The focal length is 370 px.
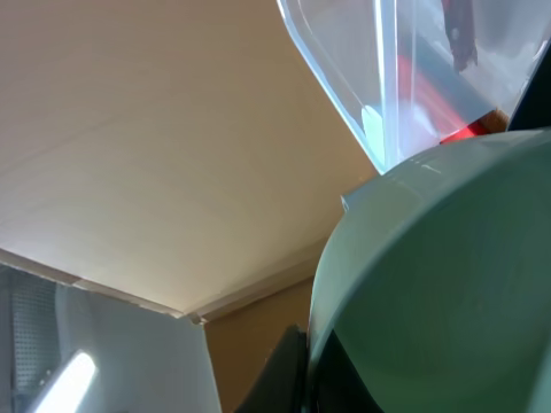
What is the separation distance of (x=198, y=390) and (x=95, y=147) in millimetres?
2075

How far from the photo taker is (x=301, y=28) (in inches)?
12.19

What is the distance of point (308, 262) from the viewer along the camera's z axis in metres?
1.31

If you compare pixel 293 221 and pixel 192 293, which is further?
pixel 192 293

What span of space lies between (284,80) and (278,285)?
0.81 m

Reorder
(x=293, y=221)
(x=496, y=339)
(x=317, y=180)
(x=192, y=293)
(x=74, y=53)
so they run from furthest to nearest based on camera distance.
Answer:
(x=192, y=293), (x=293, y=221), (x=317, y=180), (x=74, y=53), (x=496, y=339)

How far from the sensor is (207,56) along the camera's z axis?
0.58 metres

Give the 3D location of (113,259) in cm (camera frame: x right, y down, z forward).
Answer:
(-38.4, 12.8, 92.4)

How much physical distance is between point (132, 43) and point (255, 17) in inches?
7.03

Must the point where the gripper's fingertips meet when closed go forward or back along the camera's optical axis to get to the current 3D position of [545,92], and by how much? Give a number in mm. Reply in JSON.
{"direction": "forward", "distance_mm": 74}

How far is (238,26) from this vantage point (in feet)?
1.84

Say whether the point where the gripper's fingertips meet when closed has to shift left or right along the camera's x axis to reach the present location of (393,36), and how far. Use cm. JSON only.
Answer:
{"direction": "right", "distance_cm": 3.5}

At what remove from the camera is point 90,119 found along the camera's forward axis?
0.61 m

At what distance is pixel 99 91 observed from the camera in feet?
1.89

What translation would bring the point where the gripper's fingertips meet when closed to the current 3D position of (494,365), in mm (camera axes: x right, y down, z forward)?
(73, 25, 37)

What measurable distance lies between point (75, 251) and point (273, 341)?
648mm

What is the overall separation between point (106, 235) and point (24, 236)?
0.471 ft

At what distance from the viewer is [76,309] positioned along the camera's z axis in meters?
2.46

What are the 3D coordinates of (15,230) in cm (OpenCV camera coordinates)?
(-48.4, 4.4, 73.9)

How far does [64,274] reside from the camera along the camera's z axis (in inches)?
35.65

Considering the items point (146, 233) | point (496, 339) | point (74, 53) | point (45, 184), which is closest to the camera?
point (496, 339)

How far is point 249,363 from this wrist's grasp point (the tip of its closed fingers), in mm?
1174

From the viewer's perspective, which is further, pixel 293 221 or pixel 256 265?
pixel 256 265

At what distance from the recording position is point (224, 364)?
118.8 centimetres

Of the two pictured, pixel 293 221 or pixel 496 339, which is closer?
pixel 496 339

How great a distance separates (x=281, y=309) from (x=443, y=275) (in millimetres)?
1189

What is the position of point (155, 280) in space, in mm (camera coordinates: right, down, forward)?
(-333, 208, 1077)
